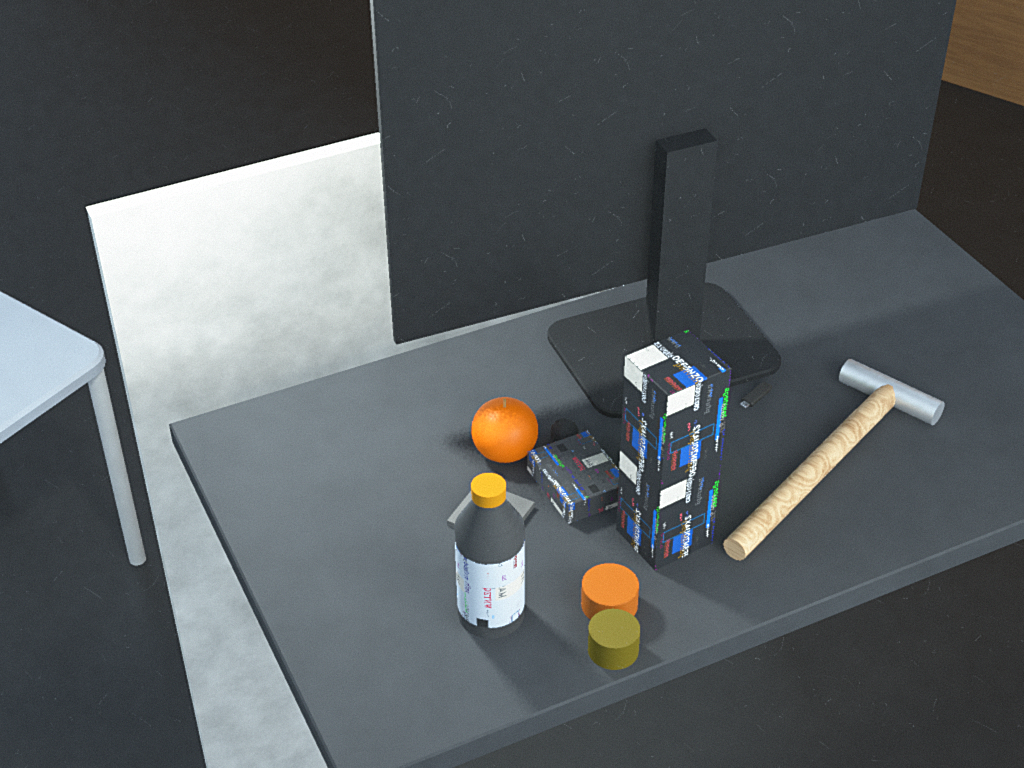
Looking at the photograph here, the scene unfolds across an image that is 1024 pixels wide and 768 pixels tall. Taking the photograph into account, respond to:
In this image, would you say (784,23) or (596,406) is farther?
(596,406)

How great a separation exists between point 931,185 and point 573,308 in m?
2.058

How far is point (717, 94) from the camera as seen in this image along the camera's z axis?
1.569 m

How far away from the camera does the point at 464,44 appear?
142.1 cm

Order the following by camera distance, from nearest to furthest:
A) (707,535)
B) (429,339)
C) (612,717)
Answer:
1. (707,535)
2. (429,339)
3. (612,717)

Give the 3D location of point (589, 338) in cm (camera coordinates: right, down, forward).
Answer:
(8.5, -5.0, 176.6)

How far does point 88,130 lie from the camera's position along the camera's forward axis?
3845mm

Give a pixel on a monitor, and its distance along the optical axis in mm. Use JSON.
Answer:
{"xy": [637, 156], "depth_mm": 1577}

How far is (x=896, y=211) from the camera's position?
1.770 m

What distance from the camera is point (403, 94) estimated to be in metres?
1.428

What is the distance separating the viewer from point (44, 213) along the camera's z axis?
11.750ft

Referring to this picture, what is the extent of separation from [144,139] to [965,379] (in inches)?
100.67

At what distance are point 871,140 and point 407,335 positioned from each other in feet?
1.745

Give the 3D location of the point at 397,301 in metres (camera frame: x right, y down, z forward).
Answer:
(-0.112, -0.081, 1.570)

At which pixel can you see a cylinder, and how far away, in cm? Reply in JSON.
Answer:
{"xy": [609, 589], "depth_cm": 146.1}

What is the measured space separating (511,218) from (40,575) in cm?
152.0

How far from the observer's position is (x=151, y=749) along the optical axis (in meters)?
2.477

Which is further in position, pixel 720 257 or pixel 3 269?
pixel 3 269

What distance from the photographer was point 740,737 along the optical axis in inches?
97.97
